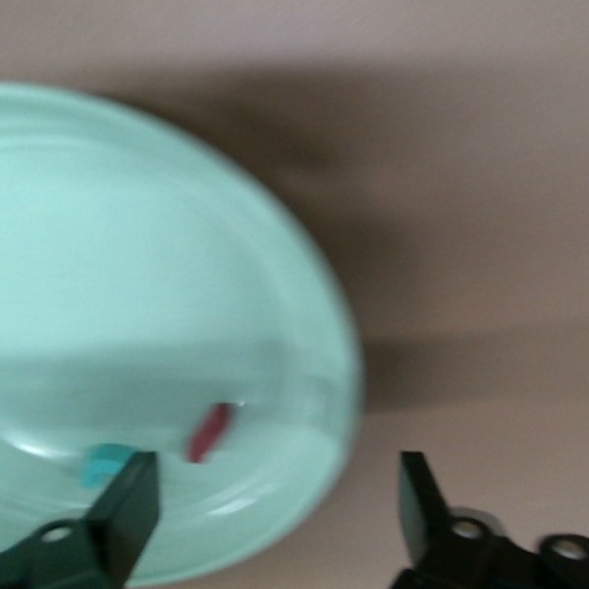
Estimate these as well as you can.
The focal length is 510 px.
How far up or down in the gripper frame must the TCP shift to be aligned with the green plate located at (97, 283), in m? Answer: Offset is 0.059 m up.
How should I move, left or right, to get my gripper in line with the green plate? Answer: Left.
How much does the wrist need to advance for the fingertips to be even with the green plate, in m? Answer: The green plate is 0.016 m ahead.
